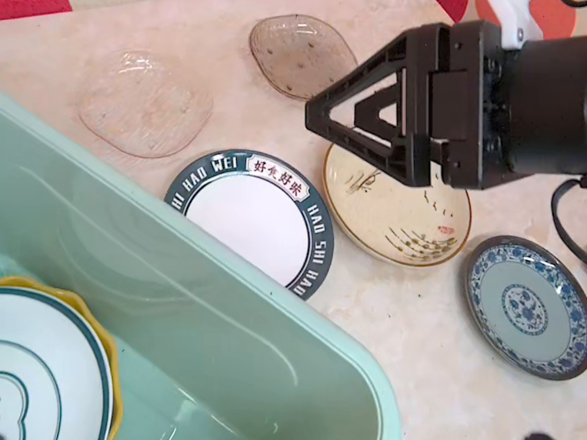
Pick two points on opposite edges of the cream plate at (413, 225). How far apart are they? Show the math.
Real size ~ 16.7 cm
Opposite edges: (326, 193), (467, 235)
Size in the image = sqrt((467 - 326)**2 + (235 - 193)**2) = 147 px
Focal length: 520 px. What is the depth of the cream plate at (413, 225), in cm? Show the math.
Distance = focal length * real size / size in the image = 520 * 16.7 / 147 = 59.1 cm
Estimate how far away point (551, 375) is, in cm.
52.2
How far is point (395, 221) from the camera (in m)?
0.596
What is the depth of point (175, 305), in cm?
36.6
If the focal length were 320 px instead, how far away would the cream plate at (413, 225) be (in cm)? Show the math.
Distance = focal length * real size / size in the image = 320 * 16.7 / 147 = 36.4 cm
